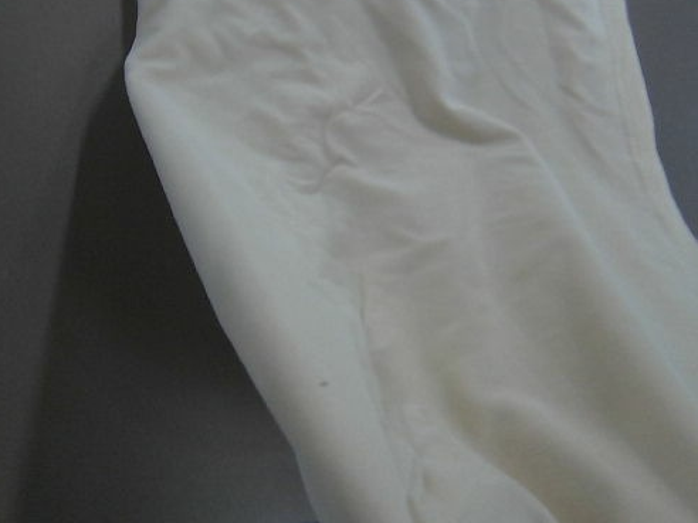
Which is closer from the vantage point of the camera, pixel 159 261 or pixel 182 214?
pixel 182 214

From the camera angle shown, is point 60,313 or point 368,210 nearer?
point 60,313

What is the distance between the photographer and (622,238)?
0.373 meters

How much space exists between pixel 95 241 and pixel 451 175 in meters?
0.168

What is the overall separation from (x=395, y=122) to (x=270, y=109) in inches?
2.49

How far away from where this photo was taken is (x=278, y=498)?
0.294 m

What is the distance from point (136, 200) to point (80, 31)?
0.241 feet

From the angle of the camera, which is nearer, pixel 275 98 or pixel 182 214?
pixel 182 214

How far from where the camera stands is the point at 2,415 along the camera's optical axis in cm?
25.5

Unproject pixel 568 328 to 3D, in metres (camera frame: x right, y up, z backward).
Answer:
(0.110, -0.033, -0.327)

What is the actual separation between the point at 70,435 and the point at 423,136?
0.674 ft

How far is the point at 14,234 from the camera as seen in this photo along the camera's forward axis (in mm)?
261

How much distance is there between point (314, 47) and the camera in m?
0.306

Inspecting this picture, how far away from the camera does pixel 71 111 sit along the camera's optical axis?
0.272 m

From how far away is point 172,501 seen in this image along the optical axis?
277mm

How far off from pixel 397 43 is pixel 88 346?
7.88 inches

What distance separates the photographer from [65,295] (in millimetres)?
267

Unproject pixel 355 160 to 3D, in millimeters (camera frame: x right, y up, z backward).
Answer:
(3, 47, -306)

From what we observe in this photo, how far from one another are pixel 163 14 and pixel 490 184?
0.174m

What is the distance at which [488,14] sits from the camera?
0.360 meters

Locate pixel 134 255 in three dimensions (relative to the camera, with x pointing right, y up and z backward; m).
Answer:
(-0.089, 0.002, -0.277)

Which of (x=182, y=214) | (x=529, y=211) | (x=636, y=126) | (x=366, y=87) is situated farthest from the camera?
(x=636, y=126)

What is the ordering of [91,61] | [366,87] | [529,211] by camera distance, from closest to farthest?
[91,61] < [366,87] < [529,211]
